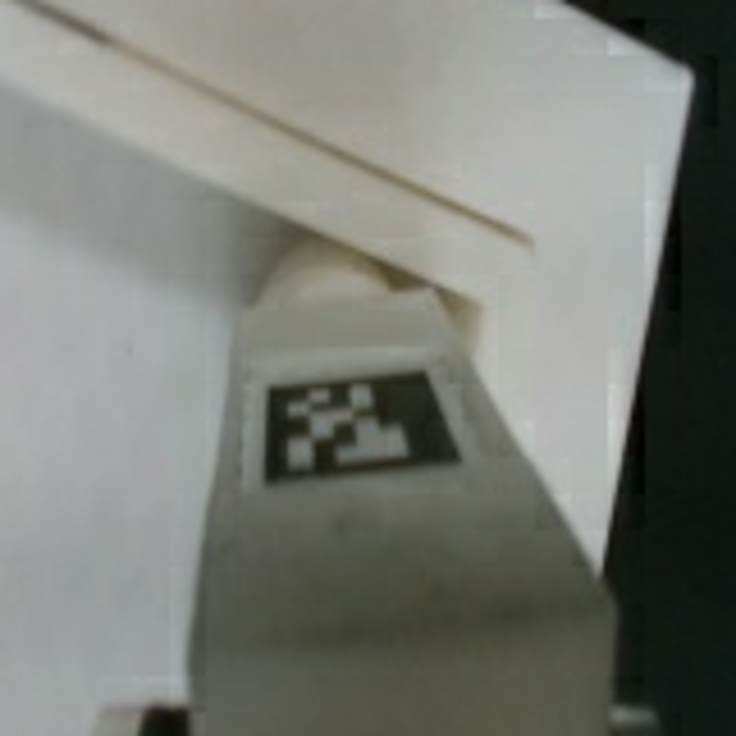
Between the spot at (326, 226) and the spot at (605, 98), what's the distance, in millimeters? 44 mm
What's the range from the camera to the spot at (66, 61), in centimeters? 10.3 cm
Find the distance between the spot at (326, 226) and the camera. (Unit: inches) 4.4 in
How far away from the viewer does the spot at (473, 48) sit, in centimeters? 11.1 cm
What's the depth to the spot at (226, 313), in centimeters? 13.7 cm
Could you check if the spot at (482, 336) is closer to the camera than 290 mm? Yes
